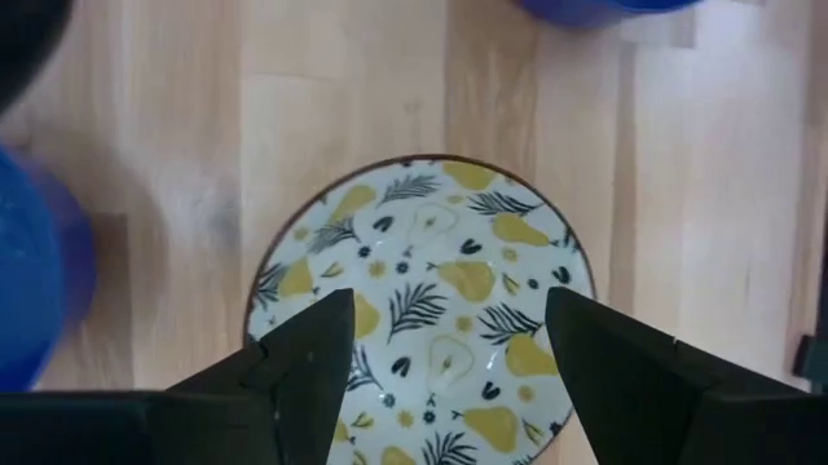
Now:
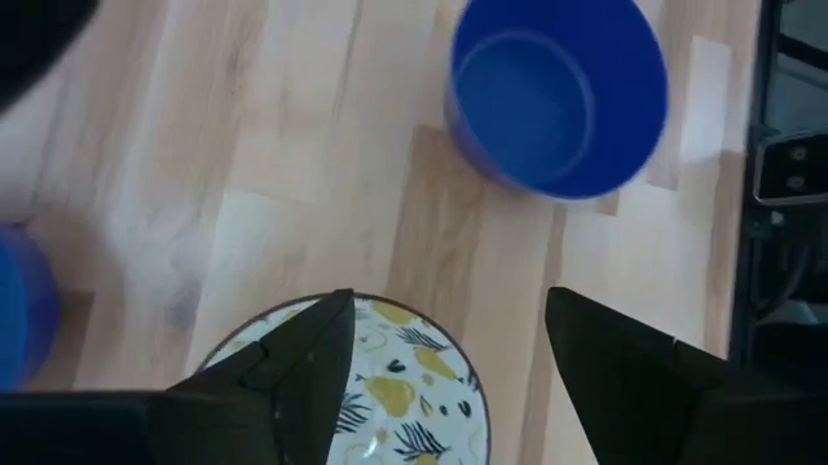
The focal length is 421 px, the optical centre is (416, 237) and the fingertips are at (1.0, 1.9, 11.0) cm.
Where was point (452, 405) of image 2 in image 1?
[545, 275]
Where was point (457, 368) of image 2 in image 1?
[549, 230]
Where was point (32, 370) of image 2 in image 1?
[82, 308]
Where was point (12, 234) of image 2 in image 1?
[22, 162]
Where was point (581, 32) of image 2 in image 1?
out of view
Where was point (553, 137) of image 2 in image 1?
out of view
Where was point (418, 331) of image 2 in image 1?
[500, 194]
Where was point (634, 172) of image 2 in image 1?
out of view
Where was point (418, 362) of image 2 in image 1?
[497, 236]
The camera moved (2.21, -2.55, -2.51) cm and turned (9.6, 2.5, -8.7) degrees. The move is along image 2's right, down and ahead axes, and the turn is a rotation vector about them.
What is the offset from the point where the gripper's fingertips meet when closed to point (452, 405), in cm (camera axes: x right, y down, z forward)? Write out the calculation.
Same point in image 1: (545, 275)
Lens distortion: small
With the camera's turn undone = (545, 275) rotated by (-9.6, -2.5, 8.7) degrees = (516, 365)
Disparity in x = 516 - 452 = 64 px
Pixels from centre = 516 - 416 = 100 px
Depth = (focal length · move right - pixels from centre · move ahead) / disparity = (421 · 2.21 - 100 · (-2.51)) / 64 = (930.41 - (-251)) / 64 = 1181.41 / 64 = 18.5 cm
Right of the camera = (x - centre x) · depth / focal length = (452 - 416) · 18.5 / 421 = 1.6 cm
Down from the camera = (y - centre y) · depth / focal length = (405 - 237) · 18.5 / 421 = 7.4 cm
Offset = (right, down, depth) - fingertips = (1.6, 7.4, 18.5) - (1.0, 1.9, 11.0) = (0.6, 5.5, 7.5) cm
Between the fingers? no
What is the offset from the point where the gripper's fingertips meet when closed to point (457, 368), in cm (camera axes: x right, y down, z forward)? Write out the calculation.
Same point in image 1: (549, 230)
Lens distortion: small
With the camera's turn undone = (549, 230) rotated by (-9.6, -2.5, 8.7) degrees = (525, 319)
Disparity in x = 525 - 457 = 68 px
Pixels from centre = 525 - 416 = 109 px
Depth = (focal length · move right - pixels from centre · move ahead) / disparity = (421 · 2.21 - 109 · (-2.51)) / 68 = (930.41 - (-273.59)) / 68 = 1204 / 68 = 17.7 cm
Right of the camera = (x - centre x) · depth / focal length = (457 - 416) · 17.7 / 421 = 1.7 cm
Down from the camera = (y - centre y) · depth / focal length = (368 - 237) · 17.7 / 421 = 5.5 cm
Offset = (right, down, depth) - fingertips = (1.7, 5.5, 17.7) - (1.0, 1.9, 11.0) = (0.7, 3.6, 6.7) cm
Between the fingers? no
